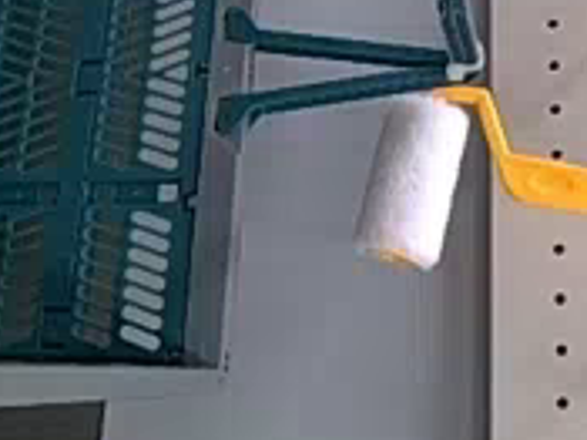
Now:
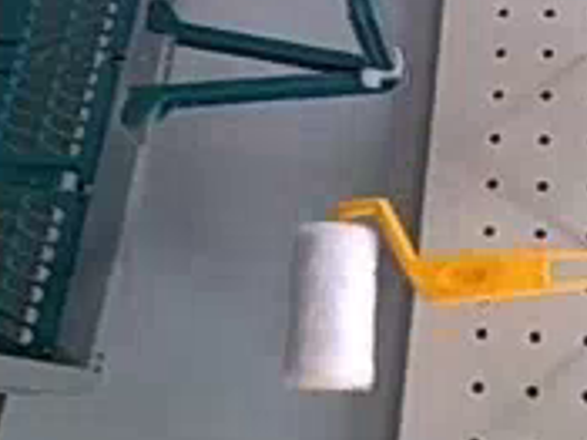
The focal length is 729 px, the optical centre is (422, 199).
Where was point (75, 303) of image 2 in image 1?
[196, 309]
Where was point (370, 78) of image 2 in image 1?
[455, 72]
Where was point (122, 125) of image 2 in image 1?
[217, 135]
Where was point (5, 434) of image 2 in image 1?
[111, 425]
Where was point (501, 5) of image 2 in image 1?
out of view
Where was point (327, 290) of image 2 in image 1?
moved
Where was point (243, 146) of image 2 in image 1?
[304, 133]
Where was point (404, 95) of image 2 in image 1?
hidden
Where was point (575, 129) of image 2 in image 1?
out of view
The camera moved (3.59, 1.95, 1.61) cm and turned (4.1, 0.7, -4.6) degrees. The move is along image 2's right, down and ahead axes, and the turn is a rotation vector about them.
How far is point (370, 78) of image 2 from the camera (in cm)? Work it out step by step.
Match in image 1: (455, 72)
Lens distortion: small
Without the rotation = (455, 72) rotated by (-4.1, -0.7, 4.6) degrees = (454, 128)
Shift in x = 454 - 370 = 84 px
Pixels from centre = 454 - 422 = 32 px
Depth = (focal length * move right - pixels from centre * move ahead) / shift = (729 * 3.59 - 32 * 1.61) / 84 = (2617.11 - 51.52) / 84 = 2565.59 / 84 = 30.5 cm
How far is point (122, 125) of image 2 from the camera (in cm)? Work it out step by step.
Match in image 1: (217, 135)
Lens distortion: small
Without the rotation = (217, 135) rotated by (-4.1, -0.7, 4.6) degrees = (212, 171)
Shift in x = 212 - 122 = 90 px
Pixels from centre = 212 - 422 = -210 px
Depth = (focal length * move right - pixels from centre * move ahead) / shift = (729 * 3.59 - (-210) * 1.61) / 90 = (2617.11 - (-338.1)) / 90 = 2955.21 / 90 = 32.8 cm
